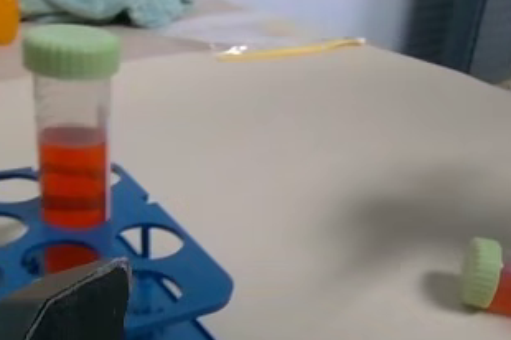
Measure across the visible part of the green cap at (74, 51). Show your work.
Physical span ≈ 3.2 cm
Opposite edges: (23, 51), (119, 51)
Apparent span = 119 - 23 = 96 px
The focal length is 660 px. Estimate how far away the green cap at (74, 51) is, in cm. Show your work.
Distance = focal length × physical span / apparent span = 660 × 3.2 / 96 = 22.0 cm
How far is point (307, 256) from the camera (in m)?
0.346
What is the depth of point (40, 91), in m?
0.233
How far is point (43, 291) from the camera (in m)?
0.079
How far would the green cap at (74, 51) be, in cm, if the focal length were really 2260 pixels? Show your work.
Distance = focal length × physical span / apparent span = 2260 × 3.2 / 96 = 75.3 cm
